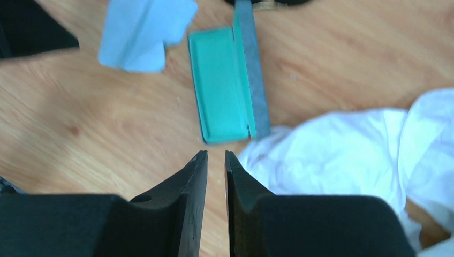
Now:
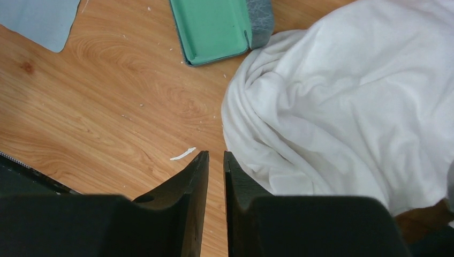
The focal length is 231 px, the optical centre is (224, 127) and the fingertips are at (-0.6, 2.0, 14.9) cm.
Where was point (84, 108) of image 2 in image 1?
[115, 167]
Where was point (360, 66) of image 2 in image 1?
[323, 157]
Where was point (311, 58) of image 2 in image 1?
[293, 151]
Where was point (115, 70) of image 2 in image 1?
[146, 140]
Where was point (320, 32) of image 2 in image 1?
[299, 135]
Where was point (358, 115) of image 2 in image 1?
[324, 190]
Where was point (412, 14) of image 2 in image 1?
[354, 129]
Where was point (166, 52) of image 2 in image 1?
[188, 131]
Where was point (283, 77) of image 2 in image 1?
[274, 161]
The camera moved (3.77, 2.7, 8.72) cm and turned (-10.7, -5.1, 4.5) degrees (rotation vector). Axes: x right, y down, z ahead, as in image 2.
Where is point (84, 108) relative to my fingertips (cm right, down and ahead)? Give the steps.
In image 1: (115, 167)
Lens distortion: small
Corrected for the turn = (115, 167) rotated by (10.7, 5.1, -4.5) degrees = (142, 130)
Parallax in x = 142 - 84 = 58 px
Pixels from centre = 142 - 224 = -82 px
Depth = (focal length * move right - pixels from centre * move ahead) / parallax = (231 * 3.77 - (-82) * 8.72) / 58 = (870.87 - (-715.04)) / 58 = 1585.91 / 58 = 27.3 cm
Right of the camera: about -16.7 cm
Down from the camera: about -2.2 cm
From the fingertips = (right, down, depth) - fingertips = (-16.7, -2.2, 27.3) - (-0.6, 2.0, 14.9) = (-16.1, -4.2, 12.4) cm
Would the fingertips close on that exact spot? no
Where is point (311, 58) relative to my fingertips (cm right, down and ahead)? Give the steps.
In image 1: (293, 151)
Lens distortion: small
Corrected for the turn = (293, 151) rotated by (10.7, 5.1, -4.5) degrees = (316, 101)
Parallax in y = 101 - 58 = 43 px
Pixels from centre = 101 - 127 = -26 px
Depth = (focal length * move down - pixels from centre * move ahead) / parallax = (231 * 2.7 - (-26) * 8.72) / 43 = (623.7 - (-226.72)) / 43 = 850.42 / 43 = 19.8 cm
Right of the camera = (x - centre x) * depth / focal length = (311 - 224) * 19.8 / 231 = 7.5 cm
Down from the camera = (y - centre y) * depth / focal length = (58 - 127) * 19.8 / 231 = -5.9 cm
From the fingertips = (right, down, depth) - fingertips = (7.5, -5.9, 19.8) - (-0.6, 2.0, 14.9) = (8.1, -7.9, 4.9) cm
Would the fingertips close on that exact spot? no
